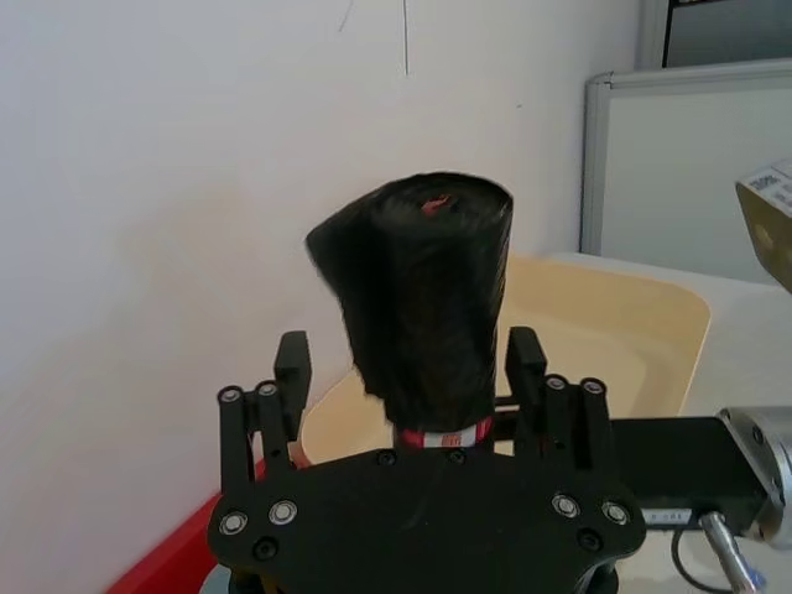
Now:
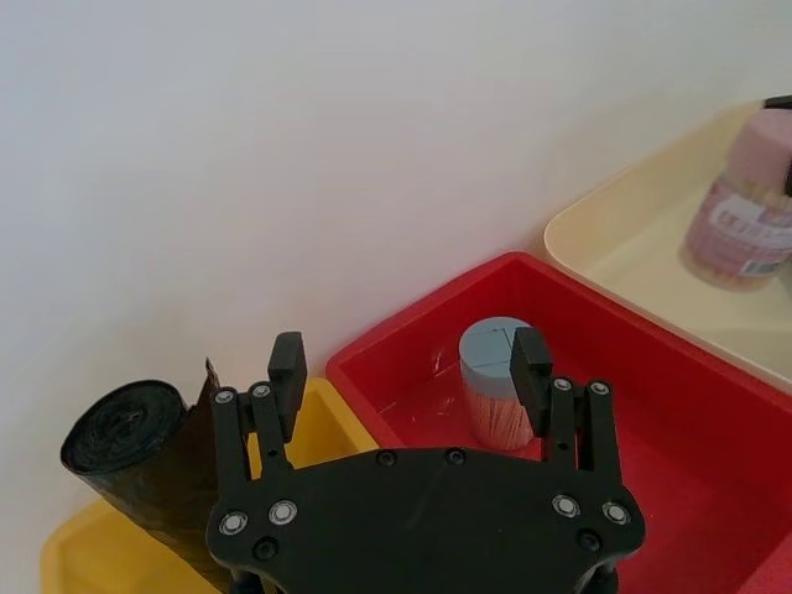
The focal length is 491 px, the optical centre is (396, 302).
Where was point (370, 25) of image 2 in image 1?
[48, 298]
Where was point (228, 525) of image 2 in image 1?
on the gripper
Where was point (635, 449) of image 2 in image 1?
out of view
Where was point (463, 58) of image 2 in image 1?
[173, 299]
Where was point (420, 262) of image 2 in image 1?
[166, 493]
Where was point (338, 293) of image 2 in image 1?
[58, 563]
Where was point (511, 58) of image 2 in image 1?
[229, 286]
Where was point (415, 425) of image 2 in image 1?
out of view
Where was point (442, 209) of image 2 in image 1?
[182, 436]
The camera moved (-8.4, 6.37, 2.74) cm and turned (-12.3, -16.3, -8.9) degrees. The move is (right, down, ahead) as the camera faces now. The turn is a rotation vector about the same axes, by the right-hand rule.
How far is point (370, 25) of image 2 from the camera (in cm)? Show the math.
Match in image 1: (48, 298)
Lens distortion: small
Corrected for the turn = (48, 298) rotated by (12.3, 16.3, 8.9) degrees = (231, 160)
Disparity in x = 231 - 370 = -139 px
Pixels from centre = 231 - 396 = -165 px
Depth = (focal length · move right - pixels from centre · move ahead) / disparity = (491 · (-8.4) - (-165) · 2.74) / (-139) = (-4124.4 - (-452.1)) / (-139) = -3672.3 / (-139) = 26.4 cm
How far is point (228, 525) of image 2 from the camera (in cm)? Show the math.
Match in image 1: it moves with the camera, so can't triangulate
Estimated depth ≈ 9.7 cm
